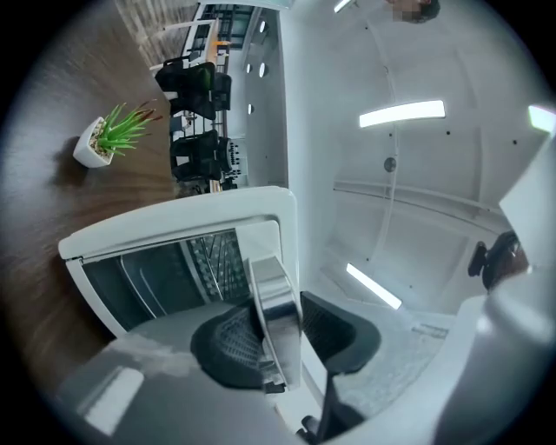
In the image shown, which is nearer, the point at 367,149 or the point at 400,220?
the point at 400,220

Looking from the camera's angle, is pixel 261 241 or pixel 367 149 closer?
pixel 261 241

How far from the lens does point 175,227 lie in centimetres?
9.4

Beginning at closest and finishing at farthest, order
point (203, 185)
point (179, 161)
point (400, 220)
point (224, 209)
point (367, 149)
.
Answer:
point (224, 209)
point (179, 161)
point (400, 220)
point (367, 149)
point (203, 185)

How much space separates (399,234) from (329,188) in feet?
5.743

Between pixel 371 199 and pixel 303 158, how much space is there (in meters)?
1.563

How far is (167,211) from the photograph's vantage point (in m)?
0.077

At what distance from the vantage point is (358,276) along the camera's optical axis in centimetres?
199.9

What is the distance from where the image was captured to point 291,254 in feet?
0.348

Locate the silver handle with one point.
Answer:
[276,305]

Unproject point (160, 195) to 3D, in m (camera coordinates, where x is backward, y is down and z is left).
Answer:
(-0.316, -0.089, 0.375)

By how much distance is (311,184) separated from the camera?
2.750m

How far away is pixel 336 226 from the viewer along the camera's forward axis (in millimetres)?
3255

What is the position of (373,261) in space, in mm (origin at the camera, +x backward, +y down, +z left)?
(-2341, 760, -1912)

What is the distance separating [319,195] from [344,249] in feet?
4.972

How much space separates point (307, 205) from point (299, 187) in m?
0.472

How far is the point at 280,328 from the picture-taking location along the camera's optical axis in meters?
0.077

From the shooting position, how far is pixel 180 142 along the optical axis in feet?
3.538
